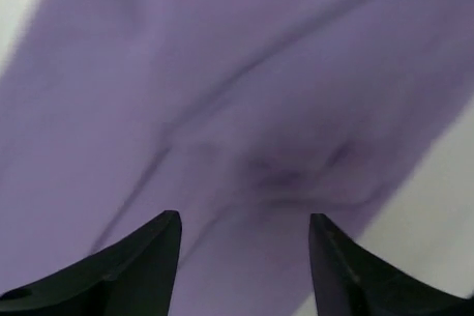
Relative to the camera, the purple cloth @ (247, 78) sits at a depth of 0.231 m.
